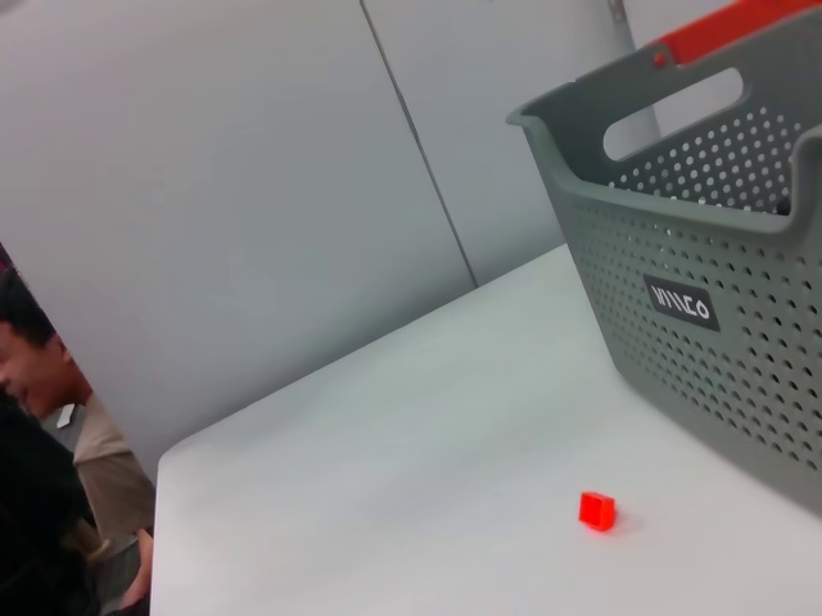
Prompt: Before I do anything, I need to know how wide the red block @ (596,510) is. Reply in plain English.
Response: 2.0 cm

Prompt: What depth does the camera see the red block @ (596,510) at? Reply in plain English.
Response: Roughly 41.8 cm.

